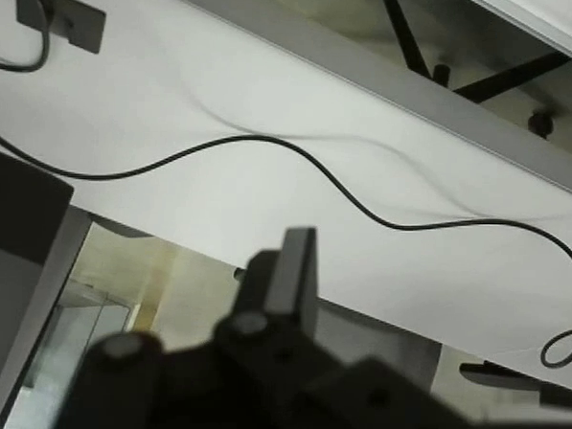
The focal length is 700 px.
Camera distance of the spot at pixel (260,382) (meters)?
I'd say 0.105 meters.
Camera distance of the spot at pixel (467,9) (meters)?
I'd say 1.509 meters.
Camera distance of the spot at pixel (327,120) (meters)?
I'd say 0.673 meters.
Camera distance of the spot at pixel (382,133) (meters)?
I'd say 0.665 meters.
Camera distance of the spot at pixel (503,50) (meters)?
I'd say 1.595 meters.
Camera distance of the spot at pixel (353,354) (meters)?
I'd say 1.648 meters.
